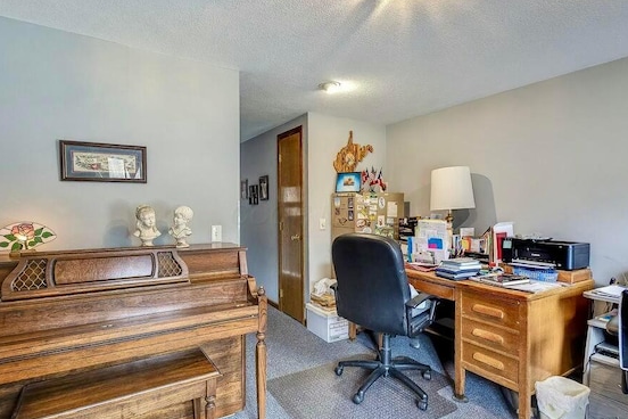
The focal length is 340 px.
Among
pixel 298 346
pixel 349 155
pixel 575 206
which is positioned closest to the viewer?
pixel 575 206

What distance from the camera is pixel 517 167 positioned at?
2.77 metres

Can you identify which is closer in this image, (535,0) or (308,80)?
(535,0)

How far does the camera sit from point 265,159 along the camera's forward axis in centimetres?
434

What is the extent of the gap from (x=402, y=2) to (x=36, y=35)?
74.3 inches

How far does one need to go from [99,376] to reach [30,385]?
276mm

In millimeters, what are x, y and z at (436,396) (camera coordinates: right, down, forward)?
(795, 1222, 2216)

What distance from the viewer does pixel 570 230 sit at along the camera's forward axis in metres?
2.48

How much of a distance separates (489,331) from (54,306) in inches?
90.9

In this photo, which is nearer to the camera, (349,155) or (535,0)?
(535,0)

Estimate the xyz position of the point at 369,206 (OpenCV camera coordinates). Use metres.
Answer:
(0.53, -0.03, 3.30)

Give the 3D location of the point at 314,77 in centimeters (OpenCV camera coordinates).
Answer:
(0, -98, 252)

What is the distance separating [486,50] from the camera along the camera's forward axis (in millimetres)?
2100

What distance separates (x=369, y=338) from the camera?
319 centimetres

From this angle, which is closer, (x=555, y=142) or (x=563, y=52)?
(x=563, y=52)

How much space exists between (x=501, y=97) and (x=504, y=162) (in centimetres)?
54

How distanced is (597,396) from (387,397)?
114 cm

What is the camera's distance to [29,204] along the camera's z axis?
1.73 metres

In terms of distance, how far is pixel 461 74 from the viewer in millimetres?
2474

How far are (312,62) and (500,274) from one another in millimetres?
1907

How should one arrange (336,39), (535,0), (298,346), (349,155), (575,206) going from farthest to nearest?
(349,155) > (298,346) > (575,206) > (336,39) > (535,0)

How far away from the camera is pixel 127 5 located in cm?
158

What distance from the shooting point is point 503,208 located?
113 inches
